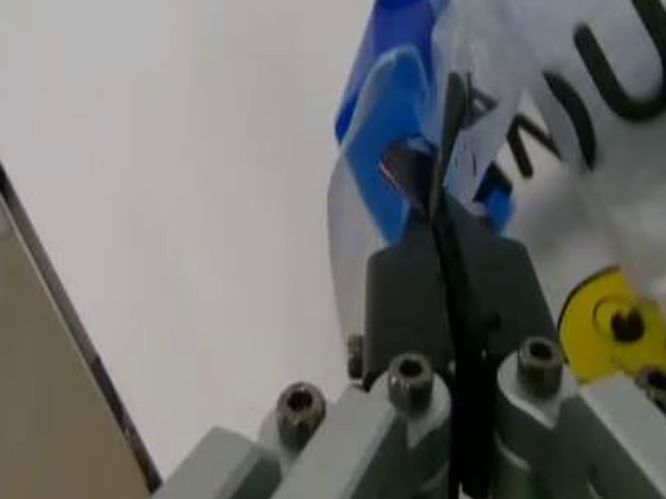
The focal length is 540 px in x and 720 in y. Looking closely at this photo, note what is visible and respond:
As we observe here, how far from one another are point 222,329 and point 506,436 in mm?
570

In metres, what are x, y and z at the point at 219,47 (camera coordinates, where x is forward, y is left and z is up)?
(0.505, 0.104, 0.141)

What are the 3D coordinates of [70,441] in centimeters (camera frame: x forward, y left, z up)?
(196.2, 90.0, -49.6)

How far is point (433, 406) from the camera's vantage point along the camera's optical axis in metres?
0.087

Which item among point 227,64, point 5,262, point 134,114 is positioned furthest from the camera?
point 5,262

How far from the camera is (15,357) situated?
193.9 cm

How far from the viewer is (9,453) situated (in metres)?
1.847

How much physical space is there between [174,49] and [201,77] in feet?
0.130

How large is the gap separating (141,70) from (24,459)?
5.404ft

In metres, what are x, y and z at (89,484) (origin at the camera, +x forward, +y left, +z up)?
(1.952, 0.834, -0.606)

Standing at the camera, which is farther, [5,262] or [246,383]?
[5,262]

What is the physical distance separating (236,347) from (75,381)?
1640mm

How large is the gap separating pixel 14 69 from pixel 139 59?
0.286m

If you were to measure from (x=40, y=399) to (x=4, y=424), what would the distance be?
119mm

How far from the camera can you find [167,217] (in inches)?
25.10

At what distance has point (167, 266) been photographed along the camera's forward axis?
66.8 cm

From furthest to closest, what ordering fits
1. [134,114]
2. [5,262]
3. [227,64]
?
[5,262], [134,114], [227,64]

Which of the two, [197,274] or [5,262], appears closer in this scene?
[197,274]

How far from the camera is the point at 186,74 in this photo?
54.4 centimetres

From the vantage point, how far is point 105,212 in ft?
2.352

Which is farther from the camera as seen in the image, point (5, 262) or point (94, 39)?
point (5, 262)

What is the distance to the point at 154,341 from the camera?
73.9 centimetres

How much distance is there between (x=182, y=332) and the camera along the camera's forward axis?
69.2 cm
